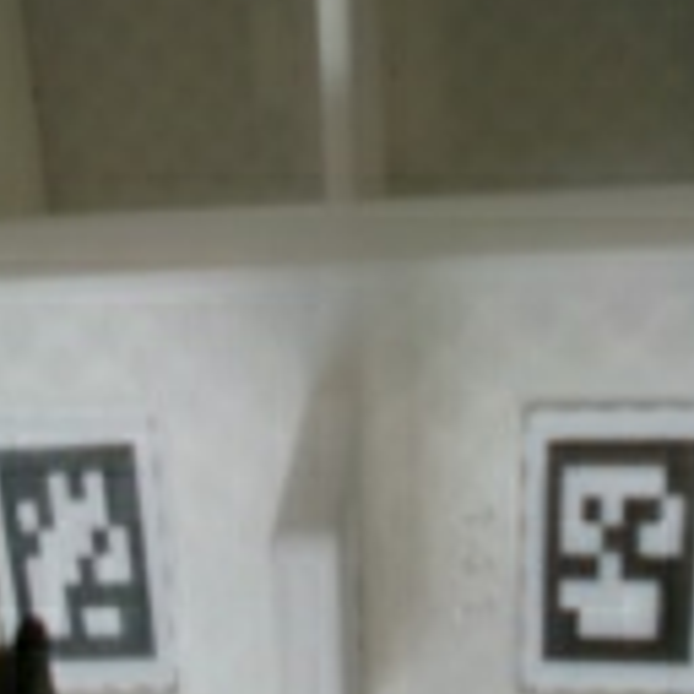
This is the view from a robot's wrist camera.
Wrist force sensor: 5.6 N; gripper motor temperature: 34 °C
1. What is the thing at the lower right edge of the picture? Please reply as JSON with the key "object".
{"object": "printed black-and-white square-patterned tag"}
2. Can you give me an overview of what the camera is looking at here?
The blurry view shows a pale, off-white structure with a raised divider running up the lower middle. A square-patterned black-and-white tag sits on each side of the divider. Above a horizontal ledge there are darker, greyish-olive areas separated by a light upright strip.
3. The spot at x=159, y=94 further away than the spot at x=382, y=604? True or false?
True
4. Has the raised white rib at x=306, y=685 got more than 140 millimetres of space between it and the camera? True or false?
False
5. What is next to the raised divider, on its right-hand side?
A black-and-white patterned tag
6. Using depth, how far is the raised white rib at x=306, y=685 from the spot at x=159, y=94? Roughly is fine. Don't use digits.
Eighty-three millimetres
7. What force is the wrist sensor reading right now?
The wrist force sensor reads 5.6 N.
